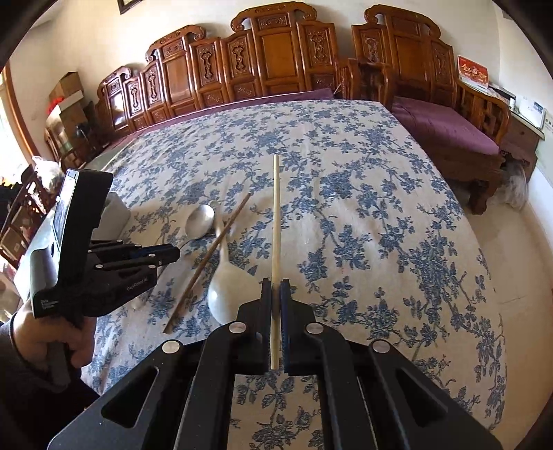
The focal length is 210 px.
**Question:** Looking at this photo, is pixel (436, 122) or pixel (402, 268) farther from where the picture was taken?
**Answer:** pixel (436, 122)

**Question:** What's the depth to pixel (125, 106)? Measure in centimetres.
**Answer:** 121.9cm

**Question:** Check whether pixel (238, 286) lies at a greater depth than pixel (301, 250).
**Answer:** no

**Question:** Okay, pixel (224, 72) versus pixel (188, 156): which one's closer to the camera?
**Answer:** pixel (188, 156)

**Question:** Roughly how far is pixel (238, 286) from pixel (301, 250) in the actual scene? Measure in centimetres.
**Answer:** 8.0cm

